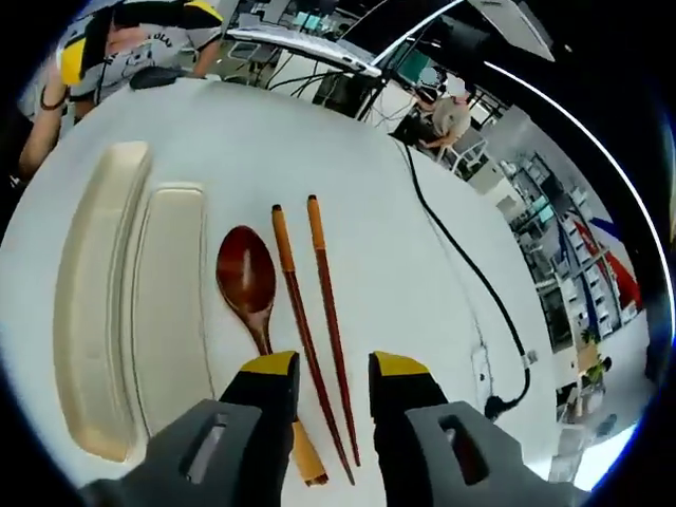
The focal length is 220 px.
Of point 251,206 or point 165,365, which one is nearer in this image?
point 165,365

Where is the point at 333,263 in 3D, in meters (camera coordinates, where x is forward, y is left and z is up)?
(0.189, 0.002, -0.009)

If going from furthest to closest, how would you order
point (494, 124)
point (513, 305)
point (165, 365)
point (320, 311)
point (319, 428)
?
point (494, 124) → point (513, 305) → point (320, 311) → point (319, 428) → point (165, 365)

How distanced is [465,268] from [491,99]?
19.742 feet

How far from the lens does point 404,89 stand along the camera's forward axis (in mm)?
1310

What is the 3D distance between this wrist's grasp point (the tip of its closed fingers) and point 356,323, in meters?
0.042

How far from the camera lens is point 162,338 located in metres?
0.097

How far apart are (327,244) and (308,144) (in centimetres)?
16.0

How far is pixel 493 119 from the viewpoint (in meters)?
3.545

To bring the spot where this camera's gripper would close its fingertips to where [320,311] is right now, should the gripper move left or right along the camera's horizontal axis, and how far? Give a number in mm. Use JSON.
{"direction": "left", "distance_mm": 22}

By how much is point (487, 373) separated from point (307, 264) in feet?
0.888

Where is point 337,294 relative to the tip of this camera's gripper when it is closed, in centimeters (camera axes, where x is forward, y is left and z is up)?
(4.8, 1.0, 2.2)

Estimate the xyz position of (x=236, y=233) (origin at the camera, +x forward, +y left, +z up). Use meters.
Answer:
(0.140, 0.067, 0.013)

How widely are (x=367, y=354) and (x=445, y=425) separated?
0.116 meters

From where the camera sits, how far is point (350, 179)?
0.884ft

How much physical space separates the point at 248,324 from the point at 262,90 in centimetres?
40.5

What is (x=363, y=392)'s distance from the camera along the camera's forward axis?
14.0 centimetres

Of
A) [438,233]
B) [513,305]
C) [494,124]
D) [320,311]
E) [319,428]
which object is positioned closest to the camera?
[319,428]

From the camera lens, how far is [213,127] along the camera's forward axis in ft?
0.688

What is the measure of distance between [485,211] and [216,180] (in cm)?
67.0

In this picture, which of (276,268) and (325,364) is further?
(276,268)

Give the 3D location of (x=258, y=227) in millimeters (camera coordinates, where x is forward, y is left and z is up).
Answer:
(172, 62, 20)

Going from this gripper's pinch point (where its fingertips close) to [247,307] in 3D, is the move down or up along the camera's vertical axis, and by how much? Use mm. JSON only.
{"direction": "up", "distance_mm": 21}

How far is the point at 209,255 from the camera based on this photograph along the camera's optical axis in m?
0.141

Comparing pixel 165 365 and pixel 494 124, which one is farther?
pixel 494 124

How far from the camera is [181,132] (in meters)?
0.183

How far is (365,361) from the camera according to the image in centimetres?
15.5
